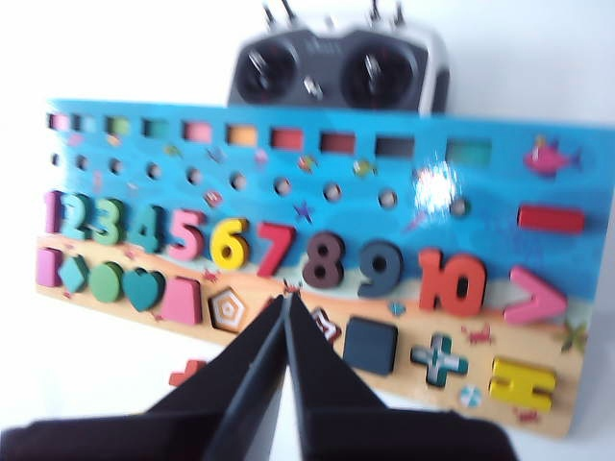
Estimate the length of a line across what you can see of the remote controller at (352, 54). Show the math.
Physical span ≈ 15.0 cm
Endpoints: (242, 49), (446, 59)
Apparent span = √((446 − 242)² + (59 − 49)²) = 204 px
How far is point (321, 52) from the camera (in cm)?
30.0
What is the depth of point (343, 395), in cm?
7.3
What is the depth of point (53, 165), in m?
0.383
